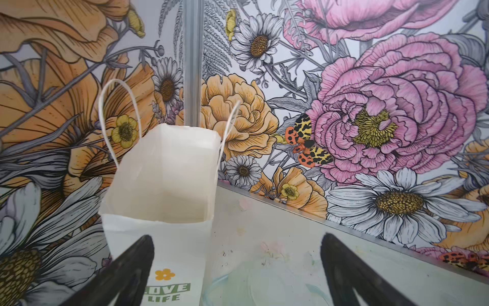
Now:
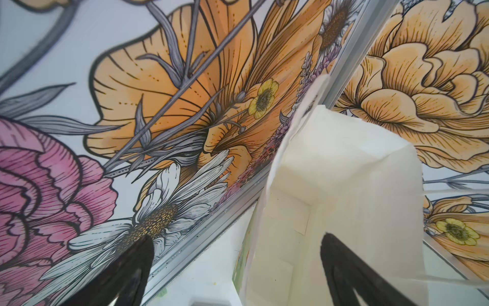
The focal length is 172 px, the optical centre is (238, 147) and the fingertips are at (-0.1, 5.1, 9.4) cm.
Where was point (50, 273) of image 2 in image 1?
out of view
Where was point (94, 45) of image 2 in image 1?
out of view
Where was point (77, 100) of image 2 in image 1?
out of view
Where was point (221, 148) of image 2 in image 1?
[92, 174]
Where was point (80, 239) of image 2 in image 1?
out of view
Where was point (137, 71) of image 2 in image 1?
out of view
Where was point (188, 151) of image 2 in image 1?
[49, 170]
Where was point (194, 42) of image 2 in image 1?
[44, 79]
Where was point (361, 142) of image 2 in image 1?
[197, 141]
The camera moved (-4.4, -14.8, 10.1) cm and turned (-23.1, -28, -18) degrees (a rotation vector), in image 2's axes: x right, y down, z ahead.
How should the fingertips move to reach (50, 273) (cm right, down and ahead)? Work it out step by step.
Match in image 1: out of view, so can't triangulate
Depth by eye ≈ 18.2 cm
Right of the camera ≈ -20.0 cm
Down from the camera ≈ 12.5 cm
From the fingertips = (right, down, depth) − fingertips = (-20.0, 12.5, 18.2) − (-0.1, 5.1, 9.4) = (-19.9, 7.4, 8.8) cm
Is that point where the fingertips would close? no
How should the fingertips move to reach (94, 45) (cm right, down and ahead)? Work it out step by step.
Match in image 1: out of view, so can't triangulate
Depth by eye ≈ 9.0 cm
Right of the camera ≈ -7.6 cm
Down from the camera ≈ -5.0 cm
From the fingertips = (right, down, depth) − fingertips = (-7.6, -5.0, 9.0) − (-0.1, 5.1, 9.4) = (-7.5, -10.1, -0.4) cm
Is that point where the fingertips would close? no
